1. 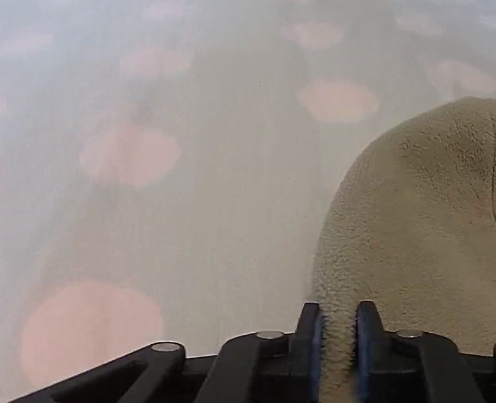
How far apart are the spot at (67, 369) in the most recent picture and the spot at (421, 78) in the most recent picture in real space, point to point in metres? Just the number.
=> 0.410
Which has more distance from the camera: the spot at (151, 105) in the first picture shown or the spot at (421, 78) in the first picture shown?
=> spot at (421, 78) in the first picture shown
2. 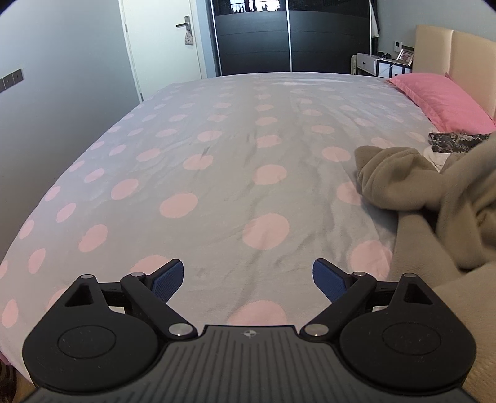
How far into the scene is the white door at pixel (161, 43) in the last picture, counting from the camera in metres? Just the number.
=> 1.871
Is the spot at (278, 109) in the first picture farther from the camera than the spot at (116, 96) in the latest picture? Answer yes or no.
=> no
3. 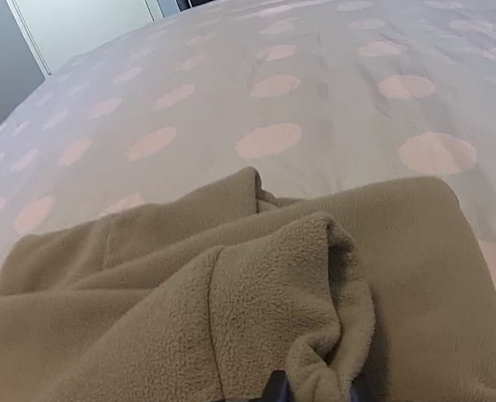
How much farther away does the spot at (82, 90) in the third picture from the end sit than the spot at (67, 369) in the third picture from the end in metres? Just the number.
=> 0.196
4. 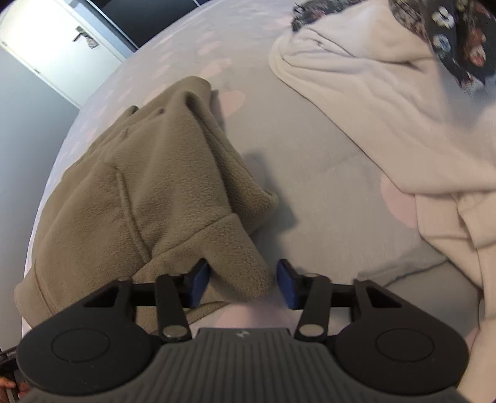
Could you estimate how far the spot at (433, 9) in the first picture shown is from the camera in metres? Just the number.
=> 0.639
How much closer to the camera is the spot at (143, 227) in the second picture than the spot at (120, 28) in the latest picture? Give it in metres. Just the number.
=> 1.122
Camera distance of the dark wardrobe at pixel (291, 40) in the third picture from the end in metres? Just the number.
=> 1.884
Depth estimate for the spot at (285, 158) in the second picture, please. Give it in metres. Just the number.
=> 0.514
